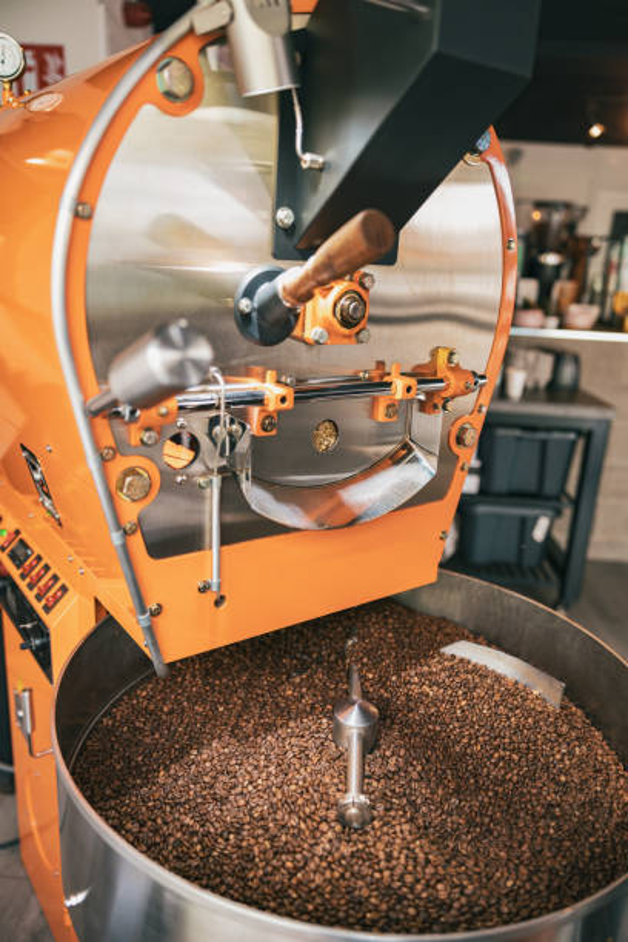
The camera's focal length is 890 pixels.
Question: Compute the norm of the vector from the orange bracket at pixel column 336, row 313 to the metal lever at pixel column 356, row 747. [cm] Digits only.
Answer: 53.5

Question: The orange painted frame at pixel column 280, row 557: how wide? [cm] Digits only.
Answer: 47.9

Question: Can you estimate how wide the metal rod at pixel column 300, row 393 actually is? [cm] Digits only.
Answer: 1.7

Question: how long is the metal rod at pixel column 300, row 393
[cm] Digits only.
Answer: 34.6

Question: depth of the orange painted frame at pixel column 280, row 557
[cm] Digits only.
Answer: 114.2

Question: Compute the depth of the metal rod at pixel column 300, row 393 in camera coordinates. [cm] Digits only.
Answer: 102.7

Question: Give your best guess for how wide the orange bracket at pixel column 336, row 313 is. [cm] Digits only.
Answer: 7.6

